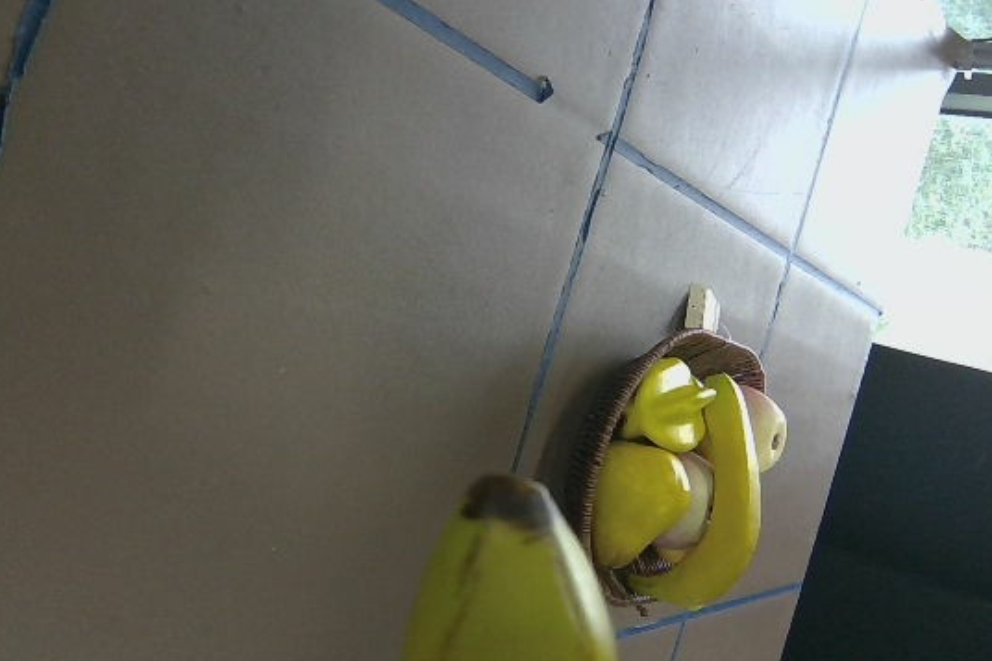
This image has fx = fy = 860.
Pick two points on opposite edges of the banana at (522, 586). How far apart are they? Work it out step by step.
True size ~ 3.4 cm
Edges: (422, 586), (598, 586)
Apparent size = 598 - 422 = 176 px
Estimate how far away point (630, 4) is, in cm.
59.4
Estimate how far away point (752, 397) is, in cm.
75.6
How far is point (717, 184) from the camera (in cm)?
75.0
